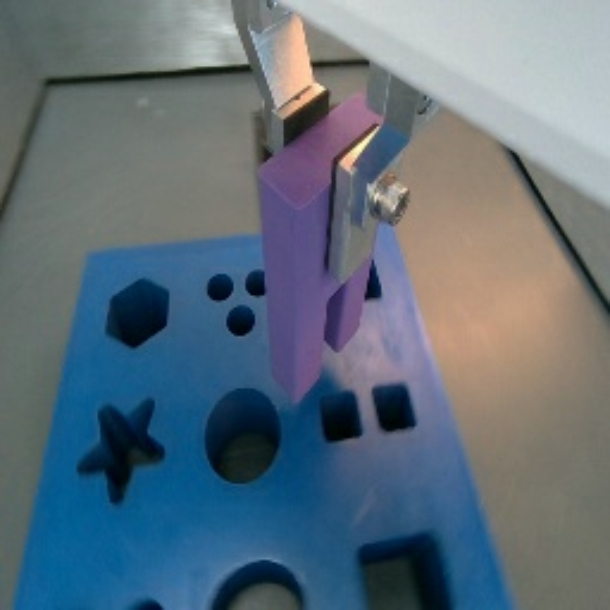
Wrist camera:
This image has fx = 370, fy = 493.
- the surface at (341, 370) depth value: 0.230 m
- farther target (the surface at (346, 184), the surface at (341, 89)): the surface at (341, 89)
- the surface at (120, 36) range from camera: 0.456 m
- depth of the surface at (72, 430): 0.205 m
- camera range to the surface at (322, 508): 0.192 m
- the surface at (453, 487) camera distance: 0.198 m
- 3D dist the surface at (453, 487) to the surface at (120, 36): 0.512 m
